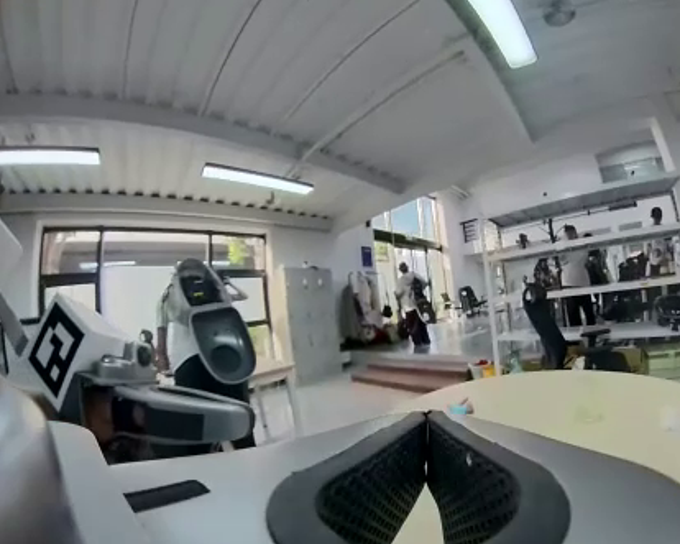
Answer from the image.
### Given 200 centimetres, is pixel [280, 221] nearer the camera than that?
nope

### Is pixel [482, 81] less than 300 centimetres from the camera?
yep

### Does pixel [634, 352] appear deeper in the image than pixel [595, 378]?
yep

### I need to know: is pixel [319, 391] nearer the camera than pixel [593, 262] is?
nope

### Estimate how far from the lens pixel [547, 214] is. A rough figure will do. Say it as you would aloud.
one hundred eighty-seven centimetres

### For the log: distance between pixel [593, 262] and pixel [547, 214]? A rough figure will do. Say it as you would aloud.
eighty centimetres

